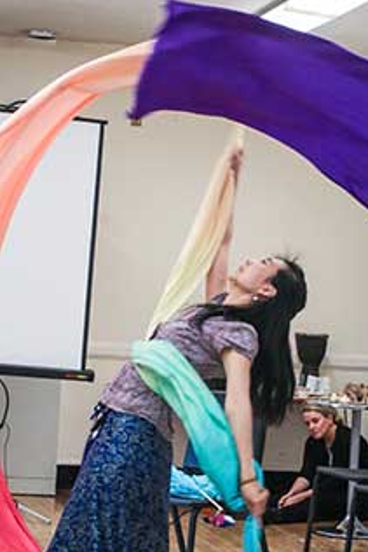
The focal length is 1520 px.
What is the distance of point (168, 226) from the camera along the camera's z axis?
10055 millimetres

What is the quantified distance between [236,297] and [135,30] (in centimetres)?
522

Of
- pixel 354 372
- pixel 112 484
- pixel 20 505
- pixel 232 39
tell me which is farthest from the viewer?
pixel 354 372

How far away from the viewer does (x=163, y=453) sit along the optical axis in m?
4.69

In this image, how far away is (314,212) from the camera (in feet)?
33.7

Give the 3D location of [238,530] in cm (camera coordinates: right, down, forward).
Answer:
(31, 146, 867)

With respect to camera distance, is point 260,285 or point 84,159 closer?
point 260,285

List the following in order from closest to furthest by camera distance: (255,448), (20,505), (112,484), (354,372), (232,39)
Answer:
(232,39), (112,484), (255,448), (20,505), (354,372)

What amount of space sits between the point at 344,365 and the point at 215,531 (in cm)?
216

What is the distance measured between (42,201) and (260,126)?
503 centimetres

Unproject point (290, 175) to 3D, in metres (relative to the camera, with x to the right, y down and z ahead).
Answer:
(0.72, -0.67, 10.26)

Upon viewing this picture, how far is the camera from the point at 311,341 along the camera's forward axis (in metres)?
9.99

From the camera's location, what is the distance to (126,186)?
9.98 meters

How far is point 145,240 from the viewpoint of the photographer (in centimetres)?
1000

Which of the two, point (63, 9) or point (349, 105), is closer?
point (349, 105)

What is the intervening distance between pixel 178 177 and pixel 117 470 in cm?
559

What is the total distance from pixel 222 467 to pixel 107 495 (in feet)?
1.81

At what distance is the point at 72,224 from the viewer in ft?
29.5

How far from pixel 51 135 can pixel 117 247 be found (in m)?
5.02

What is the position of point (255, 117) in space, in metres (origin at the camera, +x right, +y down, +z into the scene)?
(0.19, -0.41, 3.97)

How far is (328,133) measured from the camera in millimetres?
4033

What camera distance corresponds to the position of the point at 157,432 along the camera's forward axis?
4.67 m

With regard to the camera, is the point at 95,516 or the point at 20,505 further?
the point at 20,505
